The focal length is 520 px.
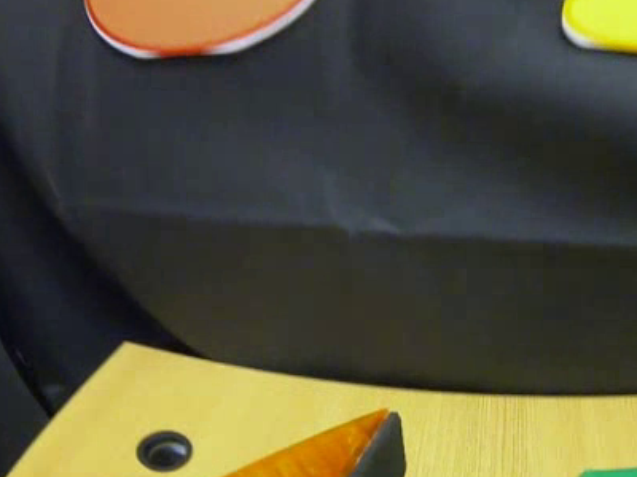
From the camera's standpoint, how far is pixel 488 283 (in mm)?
368

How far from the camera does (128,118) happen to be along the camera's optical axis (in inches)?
16.59

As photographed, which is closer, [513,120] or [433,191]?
[513,120]

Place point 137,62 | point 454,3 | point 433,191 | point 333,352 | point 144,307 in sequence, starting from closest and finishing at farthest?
point 454,3
point 433,191
point 137,62
point 333,352
point 144,307

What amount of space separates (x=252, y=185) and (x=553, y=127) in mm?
233

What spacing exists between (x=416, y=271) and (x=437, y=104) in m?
0.14

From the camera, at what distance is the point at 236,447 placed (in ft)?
1.32

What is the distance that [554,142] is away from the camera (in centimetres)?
30.6

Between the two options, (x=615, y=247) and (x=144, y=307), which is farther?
(x=144, y=307)

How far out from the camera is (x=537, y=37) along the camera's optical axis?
287 mm

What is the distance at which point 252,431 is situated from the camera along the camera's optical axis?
1.379 feet

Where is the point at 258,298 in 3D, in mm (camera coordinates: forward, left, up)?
(450, 55, -58)

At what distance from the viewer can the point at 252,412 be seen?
1.449ft

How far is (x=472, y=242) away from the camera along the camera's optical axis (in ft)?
1.17

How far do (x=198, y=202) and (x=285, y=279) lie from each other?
0.338 feet

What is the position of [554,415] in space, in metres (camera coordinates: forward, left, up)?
(0.377, -0.187, -0.177)

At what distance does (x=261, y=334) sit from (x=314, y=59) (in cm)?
27.4

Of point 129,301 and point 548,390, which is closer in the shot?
point 548,390

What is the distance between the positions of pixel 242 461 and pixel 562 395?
292 millimetres

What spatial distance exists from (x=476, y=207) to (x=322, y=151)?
123 millimetres

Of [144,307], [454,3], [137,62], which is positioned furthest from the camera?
[144,307]

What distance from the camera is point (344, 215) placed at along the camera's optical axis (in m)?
0.39

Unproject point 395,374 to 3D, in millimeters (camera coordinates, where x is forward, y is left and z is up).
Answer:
(447, -63, -140)
